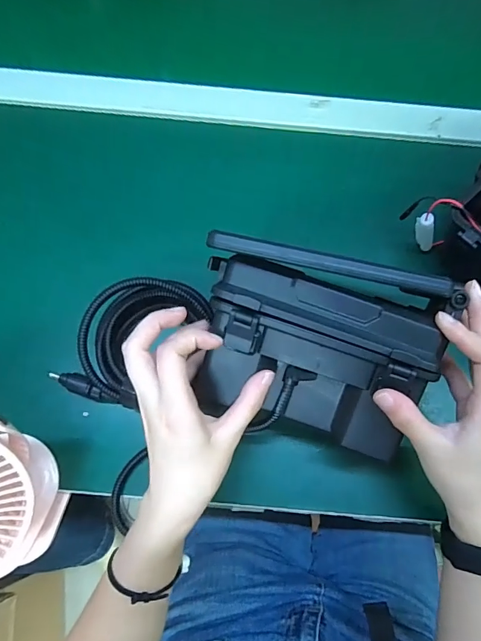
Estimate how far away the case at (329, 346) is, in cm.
32.2
